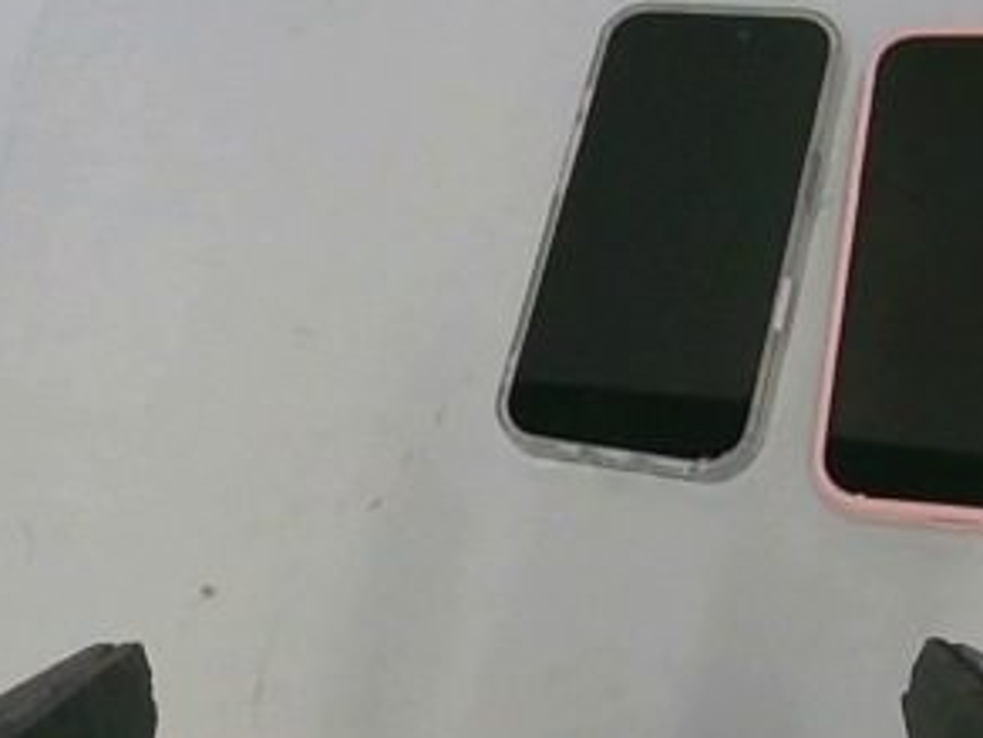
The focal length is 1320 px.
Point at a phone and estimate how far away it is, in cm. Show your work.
Pixel: (668, 267)
Opposite edges: (558, 207), (797, 262)
Apparent size = sqrt((797 - 558)^2 + (262 - 207)^2) = 245 px
Actual size ≈ 7.4 cm
Distance = focal length * actual size / apparent size = 1320 * 7.4 / 245 = 39.9 cm
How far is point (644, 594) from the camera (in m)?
0.35
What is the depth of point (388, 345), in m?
0.40
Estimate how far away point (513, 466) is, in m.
0.38
